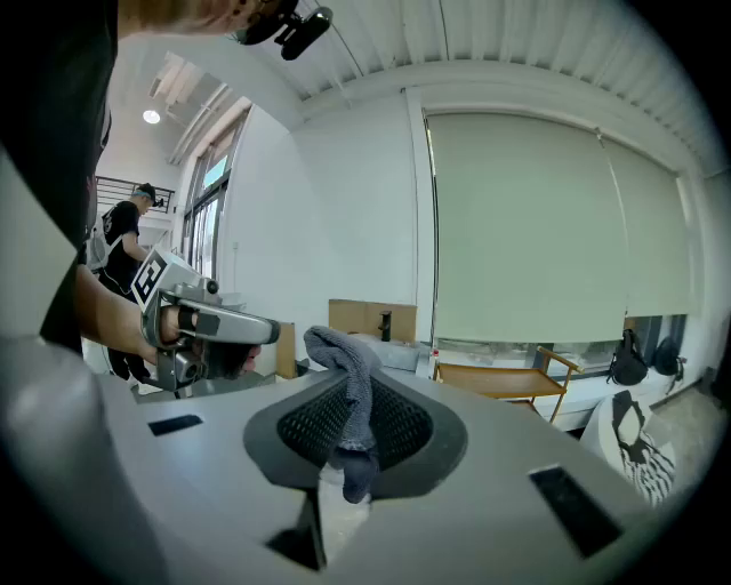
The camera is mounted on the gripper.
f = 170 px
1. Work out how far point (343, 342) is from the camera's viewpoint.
Roughly 11.1 centimeters.
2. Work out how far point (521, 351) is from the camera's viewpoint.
Roughly 117.0 centimeters.
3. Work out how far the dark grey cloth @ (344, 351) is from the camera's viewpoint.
Roughly 10.7 centimeters.
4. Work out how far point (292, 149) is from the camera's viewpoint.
Roughly 137.7 centimeters.
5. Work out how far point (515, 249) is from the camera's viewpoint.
Roughly 94.0 centimeters.
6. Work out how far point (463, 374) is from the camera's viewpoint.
Roughly 80.7 centimeters.
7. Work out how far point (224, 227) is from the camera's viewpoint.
Roughly 186.2 centimeters.
